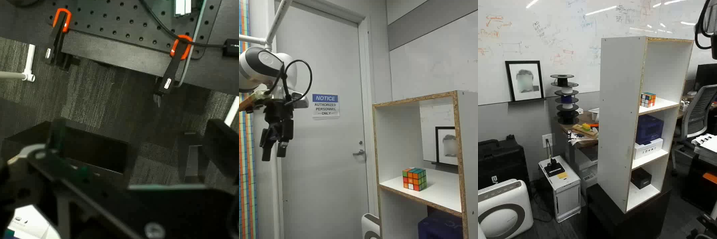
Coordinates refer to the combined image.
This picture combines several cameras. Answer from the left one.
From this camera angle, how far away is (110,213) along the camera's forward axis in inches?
2.91

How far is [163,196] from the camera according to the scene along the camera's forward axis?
0.093 metres

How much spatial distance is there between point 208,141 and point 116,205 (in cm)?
10.5

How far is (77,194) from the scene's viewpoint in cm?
8.5

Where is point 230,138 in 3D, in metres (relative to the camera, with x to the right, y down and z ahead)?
(0.058, 0.010, 0.140)

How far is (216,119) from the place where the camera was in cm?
16.1

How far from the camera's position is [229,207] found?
0.083m

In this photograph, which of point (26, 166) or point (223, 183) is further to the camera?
point (223, 183)

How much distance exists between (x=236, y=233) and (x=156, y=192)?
0.101 feet

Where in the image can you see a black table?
(109,46)

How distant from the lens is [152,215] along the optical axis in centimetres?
7.2

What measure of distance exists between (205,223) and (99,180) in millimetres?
36

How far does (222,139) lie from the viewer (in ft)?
0.482

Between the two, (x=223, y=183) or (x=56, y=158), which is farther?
(x=223, y=183)

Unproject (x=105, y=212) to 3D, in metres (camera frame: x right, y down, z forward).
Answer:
(-0.004, 0.028, 0.075)

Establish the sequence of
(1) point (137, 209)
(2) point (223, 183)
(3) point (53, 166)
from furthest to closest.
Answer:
(2) point (223, 183), (3) point (53, 166), (1) point (137, 209)

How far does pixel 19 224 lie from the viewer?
1.843ft

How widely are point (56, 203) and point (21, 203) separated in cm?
2.1
